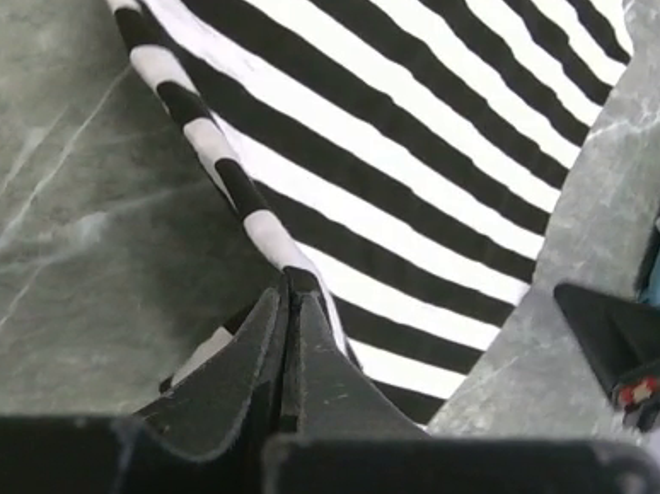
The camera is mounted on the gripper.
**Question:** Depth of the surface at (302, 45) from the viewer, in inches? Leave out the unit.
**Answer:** 13.0

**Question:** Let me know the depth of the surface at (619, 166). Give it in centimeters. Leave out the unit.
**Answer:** 57.0

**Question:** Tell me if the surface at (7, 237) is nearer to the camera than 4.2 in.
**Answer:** No

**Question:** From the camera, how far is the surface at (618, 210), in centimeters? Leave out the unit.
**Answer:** 58.7

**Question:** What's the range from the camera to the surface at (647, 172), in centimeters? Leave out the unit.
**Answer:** 60.7

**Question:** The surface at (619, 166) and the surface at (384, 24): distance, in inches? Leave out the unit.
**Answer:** 12.1

